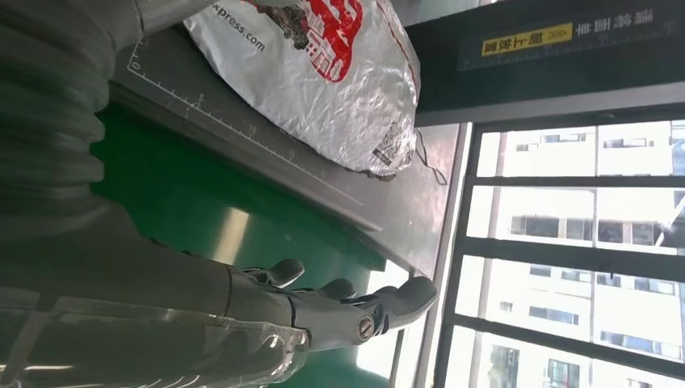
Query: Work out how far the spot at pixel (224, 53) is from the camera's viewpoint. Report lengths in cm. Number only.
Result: 21.0
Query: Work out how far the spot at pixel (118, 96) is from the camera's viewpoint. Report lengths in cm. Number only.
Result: 18.3
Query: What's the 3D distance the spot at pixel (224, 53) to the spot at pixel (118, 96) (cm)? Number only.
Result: 6.4
